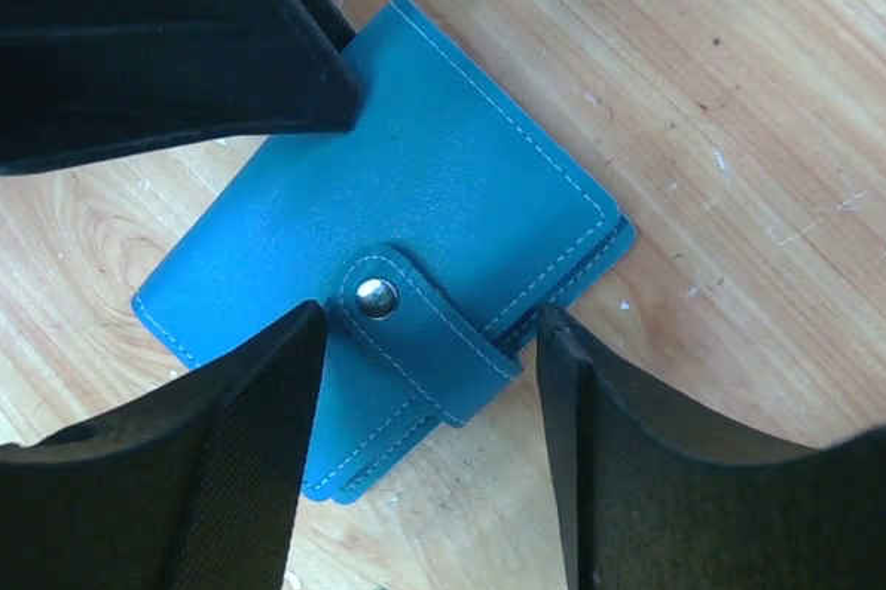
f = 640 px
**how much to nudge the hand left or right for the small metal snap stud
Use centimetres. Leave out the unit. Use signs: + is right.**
-1.3

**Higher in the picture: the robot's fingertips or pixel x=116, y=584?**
the robot's fingertips

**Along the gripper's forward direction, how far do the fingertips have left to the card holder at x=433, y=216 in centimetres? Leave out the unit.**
1.7

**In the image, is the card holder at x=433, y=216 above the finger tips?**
yes

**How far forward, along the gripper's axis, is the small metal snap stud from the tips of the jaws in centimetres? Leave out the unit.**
0.5

